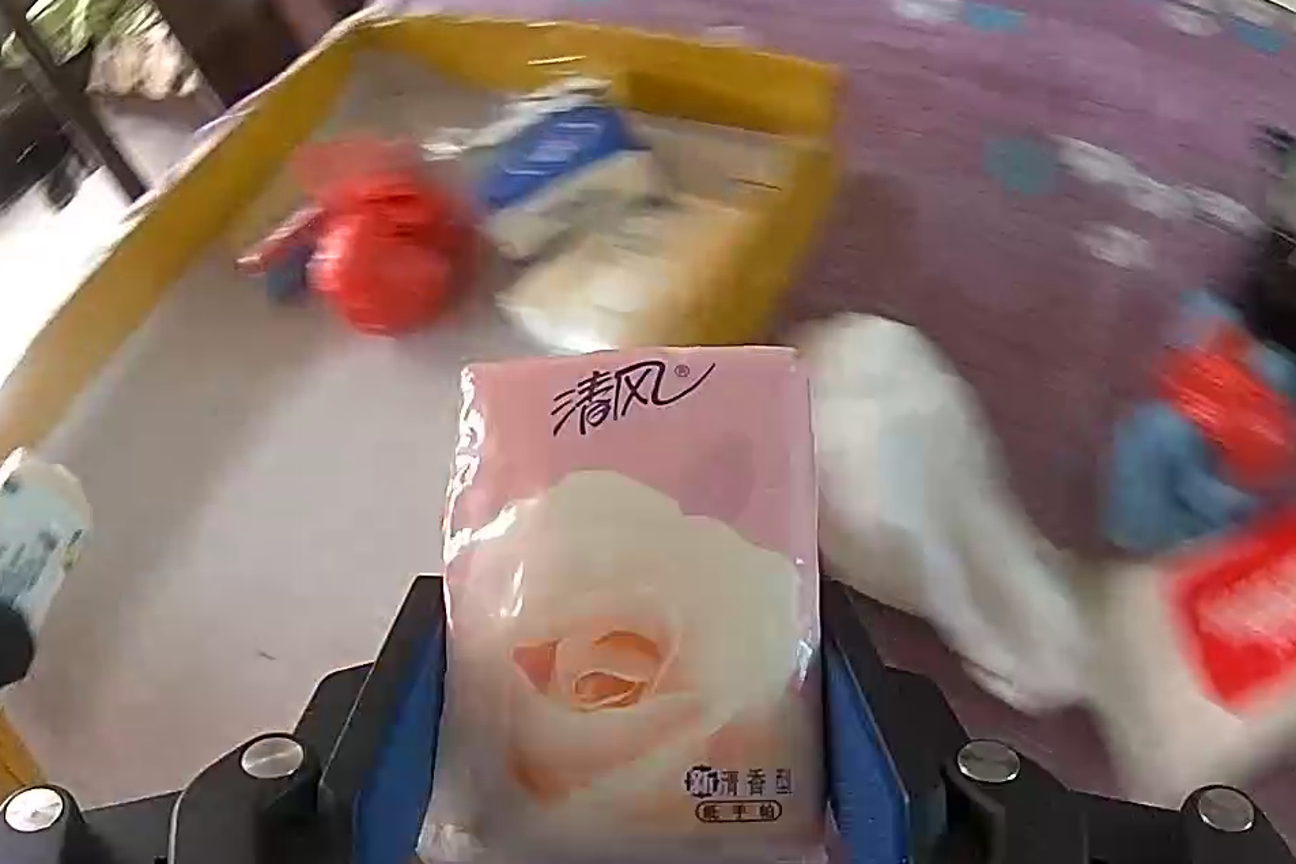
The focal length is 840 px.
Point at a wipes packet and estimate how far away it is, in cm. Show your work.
Location: (631, 500)
Edges: (448, 611), (816, 611)
Span in the image = 816 - 448 = 368 px
Physical span ≈ 4.9 cm
Depth = focal length * physical span / span in the image = 840 * 4.9 / 368 = 11.2 cm
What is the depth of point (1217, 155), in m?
0.244
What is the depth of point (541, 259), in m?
0.256
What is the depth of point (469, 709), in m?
0.105
